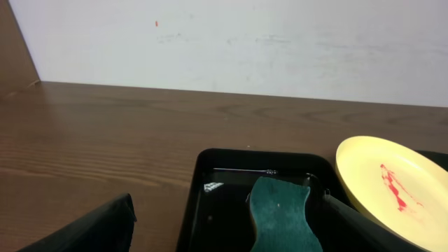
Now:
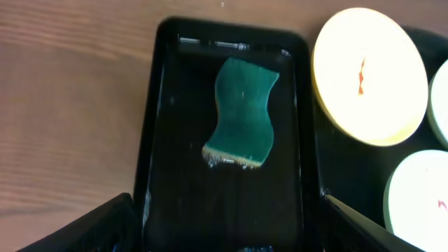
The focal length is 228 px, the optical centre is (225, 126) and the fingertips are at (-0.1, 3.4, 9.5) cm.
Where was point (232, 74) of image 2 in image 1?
[264, 189]
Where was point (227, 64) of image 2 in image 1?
[259, 181]
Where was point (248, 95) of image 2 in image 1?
[284, 206]
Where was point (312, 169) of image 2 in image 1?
out of view
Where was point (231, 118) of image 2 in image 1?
[271, 229]
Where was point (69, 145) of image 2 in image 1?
out of view
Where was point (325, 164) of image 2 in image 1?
out of view
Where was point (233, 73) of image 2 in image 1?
[265, 188]
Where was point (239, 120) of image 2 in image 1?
[279, 230]
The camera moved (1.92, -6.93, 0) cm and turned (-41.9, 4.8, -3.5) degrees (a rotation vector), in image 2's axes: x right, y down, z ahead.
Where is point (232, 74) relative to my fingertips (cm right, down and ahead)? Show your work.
In image 1: (264, 189)
Lens distortion: small
With the camera's turn undone = (264, 189) rotated by (41.9, -4.8, 3.5) degrees = (247, 15)
Disparity in y = 15 − 74 = -59 px
Pixels from centre = 15 − 126 = -111 px
Depth = (focal length × move down − pixels from centre × move ahead) / disparity = (228 × (-6.93) − (-111) × 0) / (-59) = (-1580.04 − 0) / (-59) = -1580.04 / (-59) = 26.8 cm
Right of the camera = (x − centre x) × depth / focal length = (232 − 225) × 26.8 / 228 = 0.8 cm
Down from the camera = (y − centre y) × depth / focal length = (74 − 126) × 26.8 / 228 = -6.1 cm
Offset = (right, down, depth) − fingertips = (0.8, -6.1, 26.8) − (-0.1, 3.4, 9.5) = (0.9, -9.5, 17.3) cm
Is that point where the fingertips would close? no
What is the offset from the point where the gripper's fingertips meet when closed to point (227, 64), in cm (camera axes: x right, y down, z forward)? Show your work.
In image 1: (259, 181)
Lens distortion: small
With the camera's turn undone = (259, 181) rotated by (41.9, -4.8, 3.5) degrees = (243, 5)
Disparity in y = 5 − 64 = -59 px
Pixels from centre = 5 − 126 = -121 px
Depth = (focal length × move down − pixels from centre × move ahead) / disparity = (228 × (-6.93) − (-121) × 0) / (-59) = (-1580.04 − 0) / (-59) = -1580.04 / (-59) = 26.8 cm
Right of the camera = (x − centre x) × depth / focal length = (227 − 225) × 26.8 / 228 = 0.2 cm
Down from the camera = (y − centre y) × depth / focal length = (64 − 126) × 26.8 / 228 = -7.3 cm
Offset = (right, down, depth) − fingertips = (0.2, -7.3, 26.8) − (-0.1, 3.4, 9.5) = (0.3, -10.7, 17.3) cm
Is that point where the fingertips would close? no
